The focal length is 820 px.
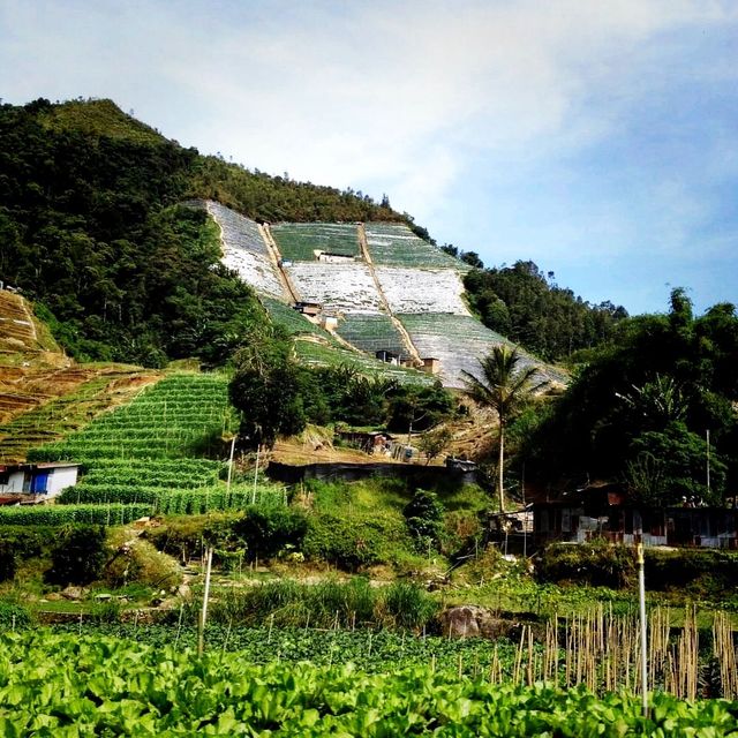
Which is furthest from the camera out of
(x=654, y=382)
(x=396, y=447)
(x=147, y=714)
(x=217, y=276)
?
(x=217, y=276)

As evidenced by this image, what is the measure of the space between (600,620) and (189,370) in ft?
143

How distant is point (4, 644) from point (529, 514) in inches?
981

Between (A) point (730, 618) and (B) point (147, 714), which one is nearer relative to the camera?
(B) point (147, 714)

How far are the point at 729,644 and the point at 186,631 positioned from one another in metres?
9.53

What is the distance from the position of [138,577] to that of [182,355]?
4345 centimetres

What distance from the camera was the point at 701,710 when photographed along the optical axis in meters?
5.27

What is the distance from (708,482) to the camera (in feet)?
79.7

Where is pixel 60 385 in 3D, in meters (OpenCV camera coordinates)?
(-17.59, 0.95, 46.84)

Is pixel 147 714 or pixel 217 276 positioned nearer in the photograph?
pixel 147 714

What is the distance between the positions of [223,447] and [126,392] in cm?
1192

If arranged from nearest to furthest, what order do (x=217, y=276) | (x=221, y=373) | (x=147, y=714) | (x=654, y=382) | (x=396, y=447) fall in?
(x=147, y=714)
(x=654, y=382)
(x=396, y=447)
(x=221, y=373)
(x=217, y=276)

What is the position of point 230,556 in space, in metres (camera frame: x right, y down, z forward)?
(-3.91, 5.27, 23.11)

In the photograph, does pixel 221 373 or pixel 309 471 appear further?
pixel 221 373

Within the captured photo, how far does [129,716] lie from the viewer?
202 inches

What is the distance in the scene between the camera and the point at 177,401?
135 feet

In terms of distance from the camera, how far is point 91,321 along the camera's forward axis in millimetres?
64125

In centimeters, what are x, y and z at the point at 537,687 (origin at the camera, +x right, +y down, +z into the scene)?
(120, 226, 583)

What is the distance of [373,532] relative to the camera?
25.3 meters

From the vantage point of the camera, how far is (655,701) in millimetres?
5457

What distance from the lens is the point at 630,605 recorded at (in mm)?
17469

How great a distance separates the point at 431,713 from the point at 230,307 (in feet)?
222

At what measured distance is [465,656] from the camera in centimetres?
1385
